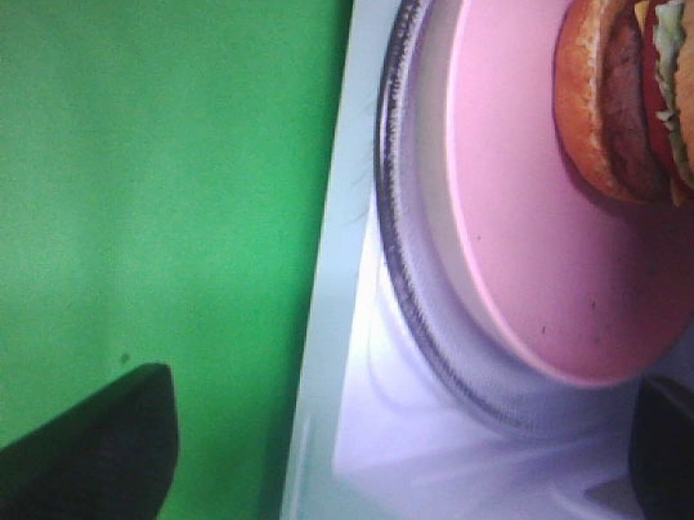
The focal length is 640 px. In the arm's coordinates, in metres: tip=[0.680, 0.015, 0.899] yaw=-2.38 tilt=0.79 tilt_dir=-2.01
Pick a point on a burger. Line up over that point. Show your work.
Burger: at (690, 63)
Going straight down, the gripper lands at: (138, 313)
Gap right in the image ≈ 0.151 m
Gap up in the image ≈ 0.086 m
Image right, in the arm's axes = (cos(yaw), sin(yaw)) = (cos(-2.38), sin(-2.38)) = (-0.724, -0.690)
Image up, in the arm's axes = (-sin(yaw), cos(yaw)) = (0.690, -0.724)
Move = gap right × image right + gap up × image up = 0.151 × (-0.724, -0.690) + 0.086 × (0.690, -0.724) = (-0.050, -0.166) m
Goal = tip + move = (0.680, 0.015) + (-0.050, -0.166) = (0.630, -0.151) m
Distance to move = √((-0.050)² + (-0.166)²) = 0.173 m
Already lined up (within 0.02 m)? 0.173 ≥ 0.02, so no
